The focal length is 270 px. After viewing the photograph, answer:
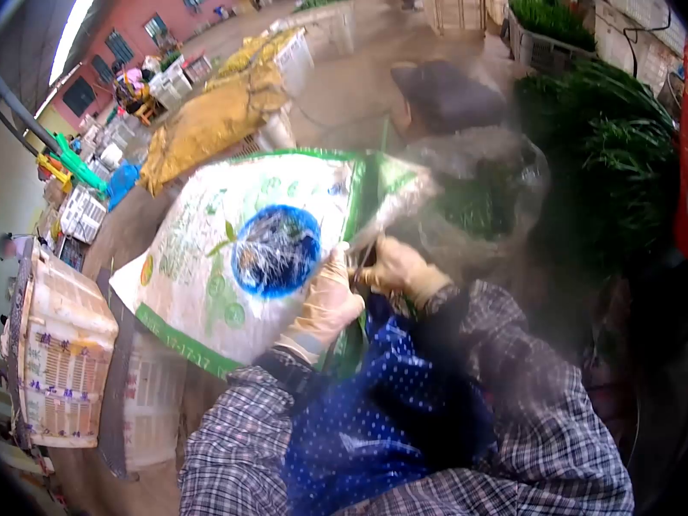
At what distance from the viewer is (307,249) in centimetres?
45.7

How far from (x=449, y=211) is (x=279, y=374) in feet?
2.189

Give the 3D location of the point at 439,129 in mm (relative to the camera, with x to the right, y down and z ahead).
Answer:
(301, -400, 720)

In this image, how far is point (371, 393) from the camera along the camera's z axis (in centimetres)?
32.8

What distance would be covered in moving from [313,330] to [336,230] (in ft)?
0.655

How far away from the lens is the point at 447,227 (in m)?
0.722

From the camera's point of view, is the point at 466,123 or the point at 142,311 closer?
the point at 142,311

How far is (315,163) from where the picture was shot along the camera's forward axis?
54.5 cm

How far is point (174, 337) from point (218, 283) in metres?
0.189

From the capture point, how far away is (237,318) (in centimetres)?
44.7

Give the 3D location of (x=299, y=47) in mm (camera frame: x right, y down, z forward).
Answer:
(-275, -1284, 1219)

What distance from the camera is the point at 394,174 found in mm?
430

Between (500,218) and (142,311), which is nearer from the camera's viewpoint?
(142,311)

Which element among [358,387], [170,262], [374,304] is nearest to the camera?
[358,387]

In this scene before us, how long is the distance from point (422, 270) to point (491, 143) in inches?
24.95

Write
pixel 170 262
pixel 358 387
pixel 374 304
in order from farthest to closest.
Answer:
1. pixel 170 262
2. pixel 374 304
3. pixel 358 387

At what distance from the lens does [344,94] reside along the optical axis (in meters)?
1.244

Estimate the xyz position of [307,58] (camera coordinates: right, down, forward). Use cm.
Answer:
(-24.0, -130.0, 135.7)

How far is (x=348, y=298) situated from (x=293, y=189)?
0.275 metres

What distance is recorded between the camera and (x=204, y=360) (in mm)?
454

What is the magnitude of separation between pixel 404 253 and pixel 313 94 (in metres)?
1.334

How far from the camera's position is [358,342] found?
443 mm

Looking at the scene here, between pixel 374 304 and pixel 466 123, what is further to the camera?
pixel 466 123
